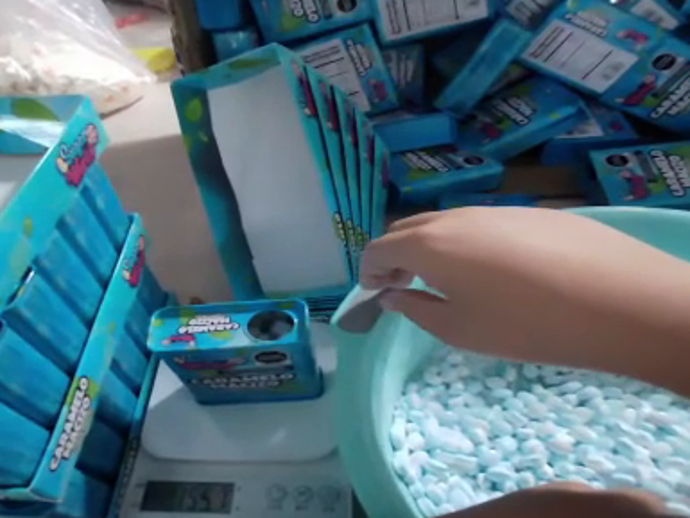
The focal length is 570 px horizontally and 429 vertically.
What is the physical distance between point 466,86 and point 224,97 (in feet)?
0.68

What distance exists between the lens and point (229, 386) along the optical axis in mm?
316

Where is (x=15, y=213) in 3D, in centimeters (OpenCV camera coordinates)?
(-12.9, -2.3, 21.2)

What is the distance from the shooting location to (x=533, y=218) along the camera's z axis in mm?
232

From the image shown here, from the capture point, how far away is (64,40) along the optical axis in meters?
0.62

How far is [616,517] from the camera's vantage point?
211 mm

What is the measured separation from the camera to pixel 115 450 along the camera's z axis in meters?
0.32

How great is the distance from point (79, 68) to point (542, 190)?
20.35 inches

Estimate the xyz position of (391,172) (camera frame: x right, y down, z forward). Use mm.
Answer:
(36, -94, 481)

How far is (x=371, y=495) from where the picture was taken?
0.777ft

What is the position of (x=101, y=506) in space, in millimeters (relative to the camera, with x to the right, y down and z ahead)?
(-135, 181, 295)

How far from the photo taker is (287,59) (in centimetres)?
36.2

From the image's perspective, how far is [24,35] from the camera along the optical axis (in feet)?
1.92

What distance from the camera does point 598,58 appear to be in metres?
0.52
